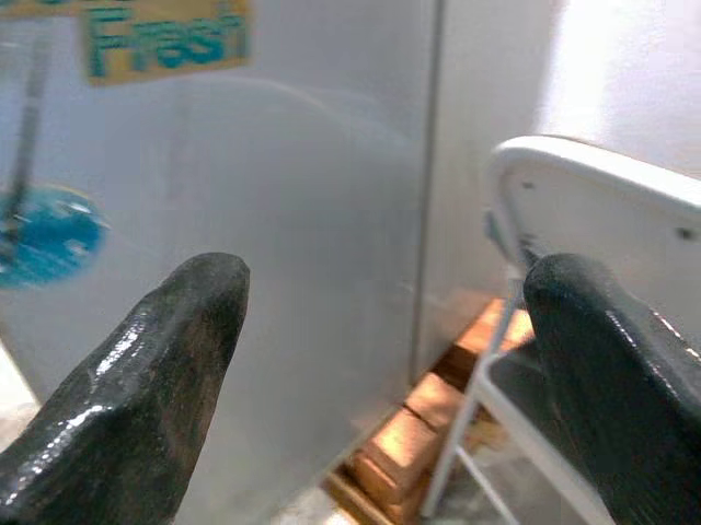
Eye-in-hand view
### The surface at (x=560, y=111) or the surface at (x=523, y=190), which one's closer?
surface at (x=523, y=190)

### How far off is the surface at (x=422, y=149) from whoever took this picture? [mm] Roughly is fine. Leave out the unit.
547

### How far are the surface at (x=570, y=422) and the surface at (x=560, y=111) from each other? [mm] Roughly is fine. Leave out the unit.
878

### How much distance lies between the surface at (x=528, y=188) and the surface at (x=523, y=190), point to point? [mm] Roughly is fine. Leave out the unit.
12

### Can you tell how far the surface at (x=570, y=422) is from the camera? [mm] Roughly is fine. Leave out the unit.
83

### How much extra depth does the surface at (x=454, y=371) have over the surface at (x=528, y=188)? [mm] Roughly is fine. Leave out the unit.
494

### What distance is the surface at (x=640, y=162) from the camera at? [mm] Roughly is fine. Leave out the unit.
299

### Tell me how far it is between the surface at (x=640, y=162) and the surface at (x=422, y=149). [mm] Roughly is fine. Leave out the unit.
279

